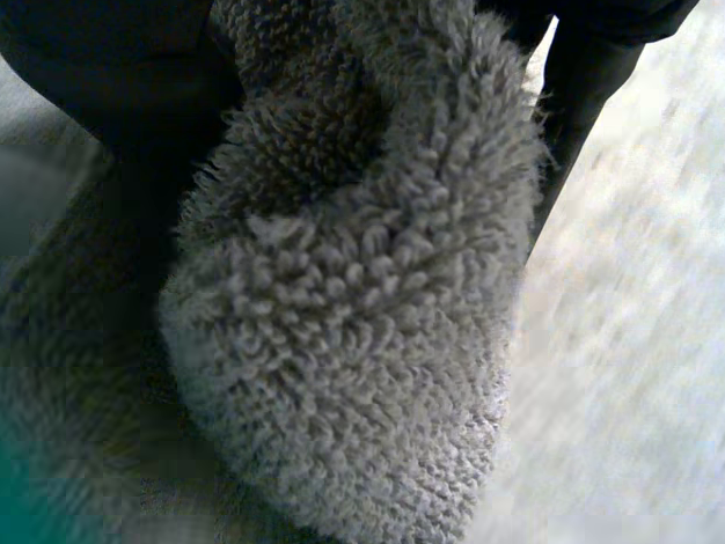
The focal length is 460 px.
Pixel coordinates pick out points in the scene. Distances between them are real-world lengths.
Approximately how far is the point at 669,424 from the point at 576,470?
12.2 cm

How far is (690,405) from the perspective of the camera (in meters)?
0.510

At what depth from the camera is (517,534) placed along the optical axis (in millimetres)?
467

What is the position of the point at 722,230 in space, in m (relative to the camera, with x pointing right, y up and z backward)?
(0.445, 0.051, -0.562)

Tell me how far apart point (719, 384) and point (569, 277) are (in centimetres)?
20.7

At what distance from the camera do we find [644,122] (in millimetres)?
588

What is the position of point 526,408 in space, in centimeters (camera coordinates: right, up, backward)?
(17.8, -14.8, -49.5)

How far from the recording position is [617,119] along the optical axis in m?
0.584

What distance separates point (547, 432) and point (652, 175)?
1.139ft

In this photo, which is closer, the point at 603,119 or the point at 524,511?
the point at 524,511

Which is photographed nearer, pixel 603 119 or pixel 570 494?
pixel 570 494

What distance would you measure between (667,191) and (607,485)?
0.360 meters

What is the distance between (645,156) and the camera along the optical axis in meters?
0.576

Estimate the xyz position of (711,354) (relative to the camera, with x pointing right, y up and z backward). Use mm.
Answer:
(403, -96, -525)

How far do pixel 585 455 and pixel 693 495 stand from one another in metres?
0.123

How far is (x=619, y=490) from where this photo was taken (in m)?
0.484

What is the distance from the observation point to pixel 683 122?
59.3 cm

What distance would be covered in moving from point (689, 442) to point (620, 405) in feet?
0.278

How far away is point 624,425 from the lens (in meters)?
0.500

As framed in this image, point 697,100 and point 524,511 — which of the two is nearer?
point 524,511

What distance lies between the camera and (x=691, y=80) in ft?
1.997
